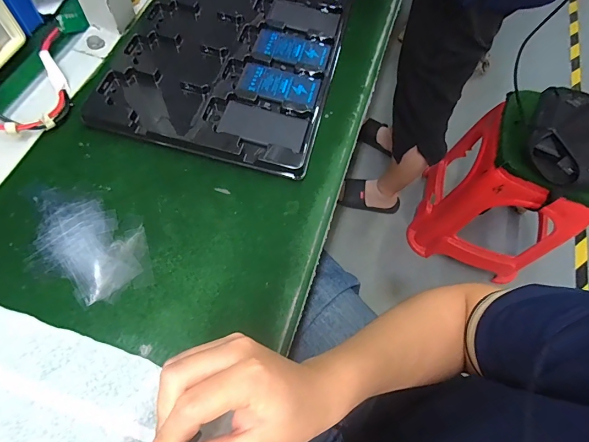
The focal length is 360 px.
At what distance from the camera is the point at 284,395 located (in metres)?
0.205

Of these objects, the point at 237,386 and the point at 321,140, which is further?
the point at 321,140

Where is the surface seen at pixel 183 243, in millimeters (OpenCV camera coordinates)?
(-101, 20, 325)

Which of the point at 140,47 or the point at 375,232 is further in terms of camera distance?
the point at 375,232

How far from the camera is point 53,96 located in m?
0.368

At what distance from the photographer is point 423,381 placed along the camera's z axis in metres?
0.307

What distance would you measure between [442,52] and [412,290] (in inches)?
27.52

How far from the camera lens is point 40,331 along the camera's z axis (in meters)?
0.285

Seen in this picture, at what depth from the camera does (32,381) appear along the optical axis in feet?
0.882

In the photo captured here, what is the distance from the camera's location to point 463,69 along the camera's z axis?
2.287 ft

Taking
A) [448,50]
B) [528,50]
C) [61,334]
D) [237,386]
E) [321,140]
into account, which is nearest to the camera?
[237,386]

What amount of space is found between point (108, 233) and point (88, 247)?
0.020 metres

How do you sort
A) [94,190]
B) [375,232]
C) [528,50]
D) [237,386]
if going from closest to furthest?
1. [237,386]
2. [94,190]
3. [375,232]
4. [528,50]

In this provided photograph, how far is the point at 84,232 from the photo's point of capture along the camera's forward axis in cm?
32.1

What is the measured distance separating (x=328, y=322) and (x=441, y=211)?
0.645m

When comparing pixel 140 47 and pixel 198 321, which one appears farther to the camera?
pixel 140 47

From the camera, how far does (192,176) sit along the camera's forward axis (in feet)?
1.164

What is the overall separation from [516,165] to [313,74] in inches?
23.67

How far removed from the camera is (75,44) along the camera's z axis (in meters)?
0.410

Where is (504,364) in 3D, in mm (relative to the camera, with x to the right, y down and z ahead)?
(154, 105, 263)

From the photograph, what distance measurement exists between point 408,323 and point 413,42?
2.013 feet

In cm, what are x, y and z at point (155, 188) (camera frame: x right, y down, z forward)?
(-13.5, -3.2, 34.6)

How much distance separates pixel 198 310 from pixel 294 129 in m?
0.199
